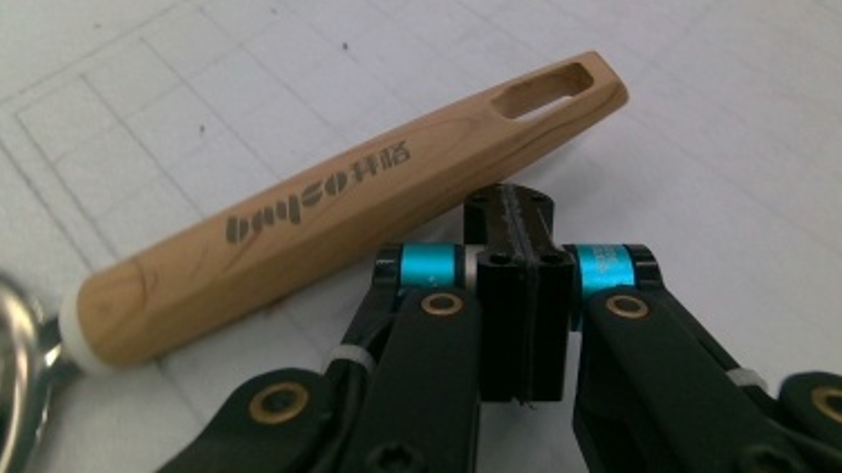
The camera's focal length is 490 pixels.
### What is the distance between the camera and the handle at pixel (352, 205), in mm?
99 mm.

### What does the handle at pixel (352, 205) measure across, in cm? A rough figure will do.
2 cm.

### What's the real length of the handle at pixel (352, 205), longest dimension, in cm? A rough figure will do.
12 cm.

